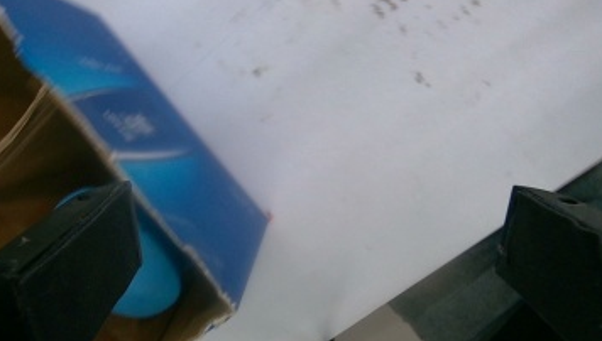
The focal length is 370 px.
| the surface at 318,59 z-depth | 33 cm |
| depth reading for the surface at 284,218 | 35 cm |
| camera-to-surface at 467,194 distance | 35 cm |
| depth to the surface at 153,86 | 32 cm |
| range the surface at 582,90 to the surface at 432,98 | 13 cm |
